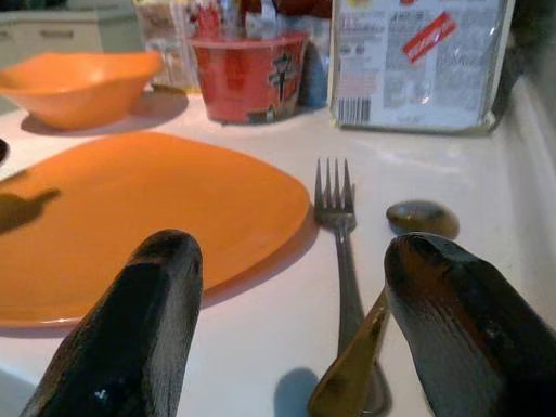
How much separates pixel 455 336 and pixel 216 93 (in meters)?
0.410

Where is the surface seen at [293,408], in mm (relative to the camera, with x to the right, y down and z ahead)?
(5, 74, 162)

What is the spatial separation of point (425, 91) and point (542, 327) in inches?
13.72

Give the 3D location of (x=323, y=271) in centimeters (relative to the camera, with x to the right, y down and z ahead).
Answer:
(2.4, 3.3, 23.3)

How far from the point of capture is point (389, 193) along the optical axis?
0.306 metres

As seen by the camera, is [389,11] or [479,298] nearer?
[479,298]

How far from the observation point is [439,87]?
377 millimetres

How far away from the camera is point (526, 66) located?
410mm

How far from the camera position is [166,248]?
3.46 inches

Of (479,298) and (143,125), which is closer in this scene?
(479,298)

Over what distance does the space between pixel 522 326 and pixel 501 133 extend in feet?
1.202

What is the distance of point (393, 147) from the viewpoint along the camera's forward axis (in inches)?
14.97

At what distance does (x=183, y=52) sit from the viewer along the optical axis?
55.0 cm

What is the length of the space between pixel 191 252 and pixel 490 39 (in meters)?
0.346

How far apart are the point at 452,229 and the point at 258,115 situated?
0.246 meters

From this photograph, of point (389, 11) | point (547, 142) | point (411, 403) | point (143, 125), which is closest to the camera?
point (411, 403)

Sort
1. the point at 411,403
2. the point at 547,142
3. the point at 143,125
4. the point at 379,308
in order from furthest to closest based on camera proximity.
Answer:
the point at 143,125 → the point at 547,142 → the point at 379,308 → the point at 411,403

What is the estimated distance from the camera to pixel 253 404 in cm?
16.4

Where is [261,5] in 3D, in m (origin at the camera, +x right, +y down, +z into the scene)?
(-0.019, -0.230, 0.501)

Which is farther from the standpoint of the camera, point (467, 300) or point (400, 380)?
point (400, 380)

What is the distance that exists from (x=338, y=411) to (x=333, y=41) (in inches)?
12.98

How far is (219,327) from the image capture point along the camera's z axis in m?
0.199

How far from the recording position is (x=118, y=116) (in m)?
0.471
